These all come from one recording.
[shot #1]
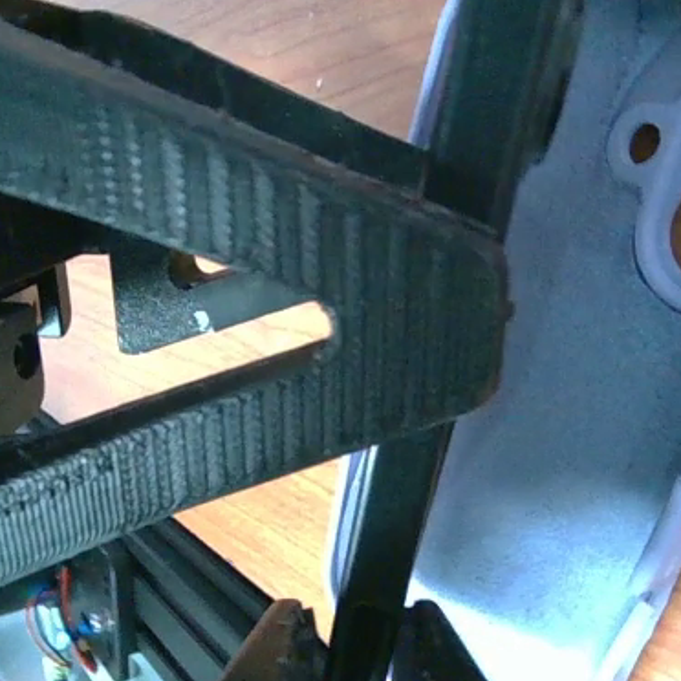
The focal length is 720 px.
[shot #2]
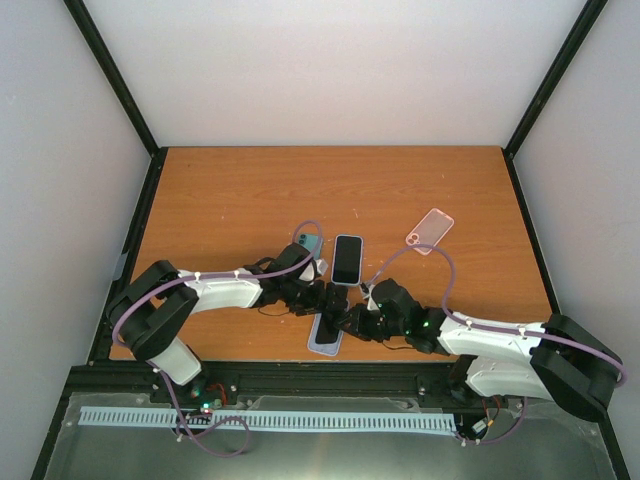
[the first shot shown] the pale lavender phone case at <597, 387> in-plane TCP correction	Right by 4.1 centimetres, up by 1.5 centimetres.
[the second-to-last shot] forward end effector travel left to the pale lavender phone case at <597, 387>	4.1 centimetres.
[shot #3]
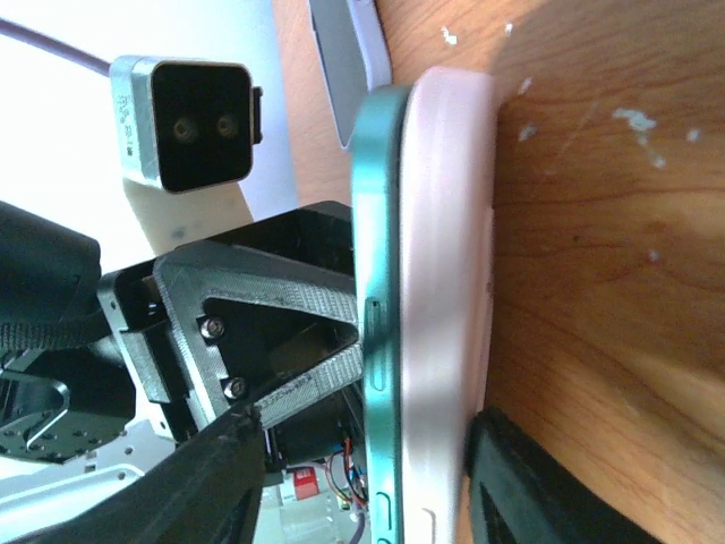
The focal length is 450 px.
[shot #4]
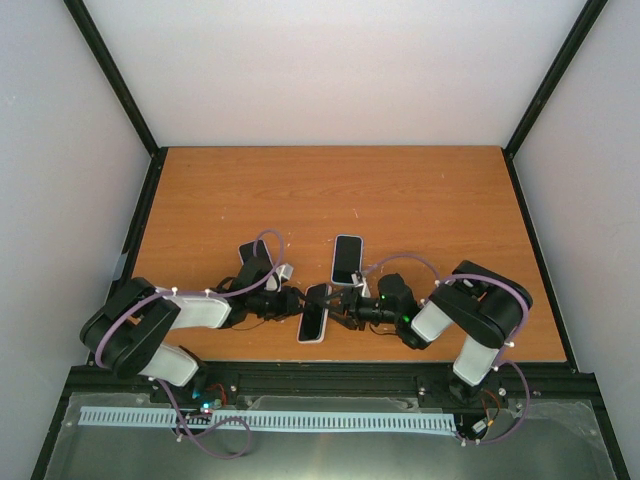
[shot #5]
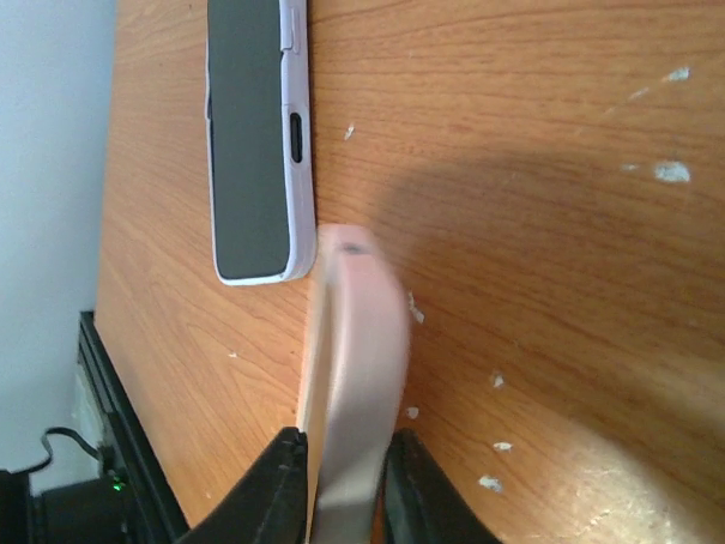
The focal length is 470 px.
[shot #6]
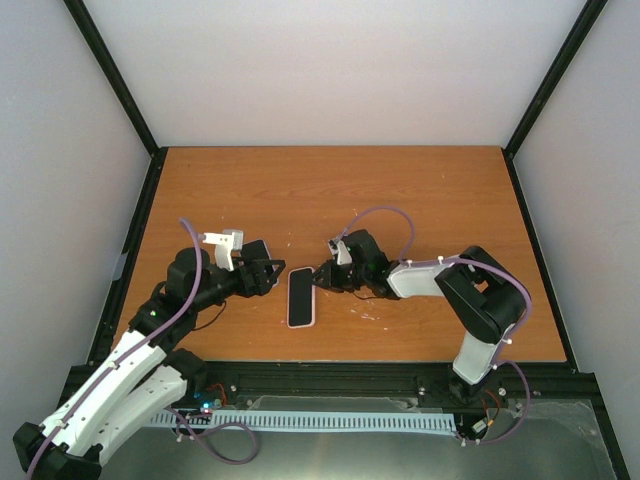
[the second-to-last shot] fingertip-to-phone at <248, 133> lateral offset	Left by 4.3 centimetres.
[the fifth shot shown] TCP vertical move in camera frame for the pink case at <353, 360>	Up.
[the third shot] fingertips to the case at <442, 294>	3.9 centimetres.
